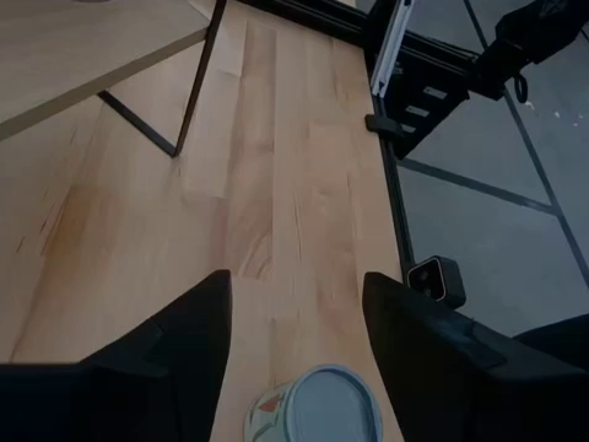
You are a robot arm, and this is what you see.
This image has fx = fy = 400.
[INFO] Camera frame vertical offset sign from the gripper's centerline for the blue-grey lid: Down
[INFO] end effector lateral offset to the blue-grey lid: Right: 2.9 centimeters
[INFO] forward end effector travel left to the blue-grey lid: 9.3 centimeters
